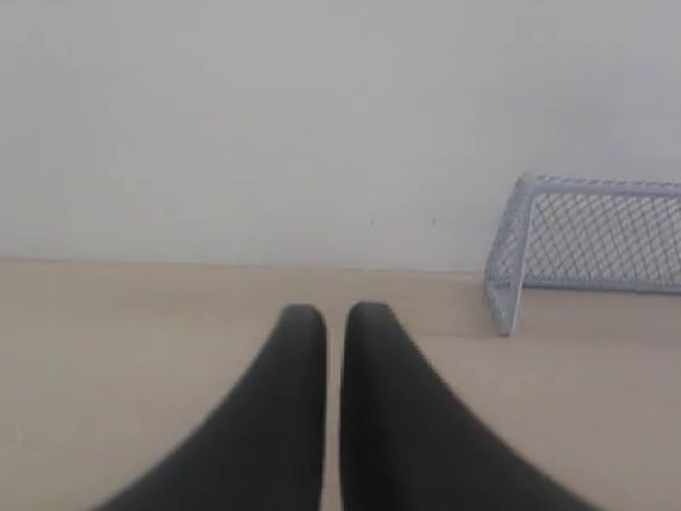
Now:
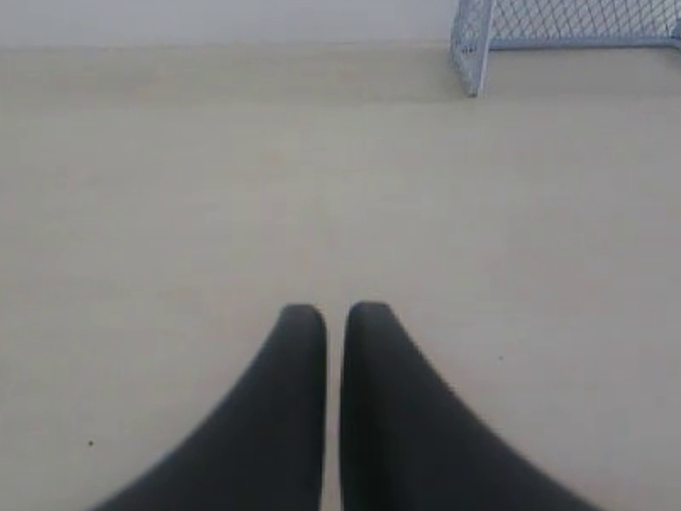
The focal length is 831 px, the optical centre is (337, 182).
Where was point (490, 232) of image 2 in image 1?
hidden
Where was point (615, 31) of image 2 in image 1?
[644, 277]
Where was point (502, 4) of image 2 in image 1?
[534, 245]
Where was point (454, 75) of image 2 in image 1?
[487, 312]
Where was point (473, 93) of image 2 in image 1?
[506, 333]
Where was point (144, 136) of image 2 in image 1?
[189, 357]
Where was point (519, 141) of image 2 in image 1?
[550, 386]
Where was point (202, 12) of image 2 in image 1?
[252, 236]
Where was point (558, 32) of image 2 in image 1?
[588, 274]
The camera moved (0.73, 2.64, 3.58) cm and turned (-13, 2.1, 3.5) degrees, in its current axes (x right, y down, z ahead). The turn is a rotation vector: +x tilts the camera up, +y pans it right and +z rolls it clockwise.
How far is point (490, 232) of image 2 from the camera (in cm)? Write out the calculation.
Match in image 1: hidden, so can't triangulate
Depth by eye: about 46.8 cm
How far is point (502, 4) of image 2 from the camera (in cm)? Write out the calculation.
Match in image 1: (534, 245)
Lens distortion: small
Corrected for the turn = (534, 245) rotated by (13, -2.1, -3.5) degrees = (502, 44)
Disparity in y = 44 - 4 = 40 px
Pixels from centre = 44 - 182 = -138 px
Depth = (focal length * move down - pixels from centre * move ahead) / disparity = (831 * 2.64 - (-138) * 3.58) / 40 = (2193.84 - (-494.04)) / 40 = 2687.88 / 40 = 67.2 cm
